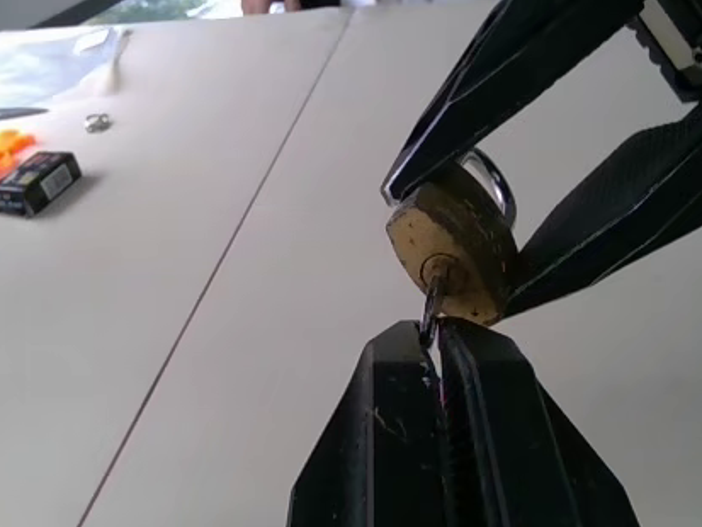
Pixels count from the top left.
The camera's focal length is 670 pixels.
Input: Please report the distance between the lens and the spot at <638, 28>.
A. 8 cm
B. 12 cm
Output: B. 12 cm
Input: Give me the range from the camera to the spot at <384, 476>.
A. 6 cm
B. 3 cm
Output: A. 6 cm
Input: As seen in the photo, which lies farther from the camera: the spot at <79, 90> or the spot at <420, 332>?
A. the spot at <420, 332>
B. the spot at <79, 90>
Output: B. the spot at <79, 90>
Input: Distance from the spot at <638, 28> to the spot at <342, 405>?
A. 5 cm
B. 9 cm
C. 2 cm
D. 1 cm
Output: B. 9 cm
Input: Between the spot at <342, 405> and the spot at <656, 172>, which is at greater depth?
A. the spot at <342, 405>
B. the spot at <656, 172>
Output: B. the spot at <656, 172>
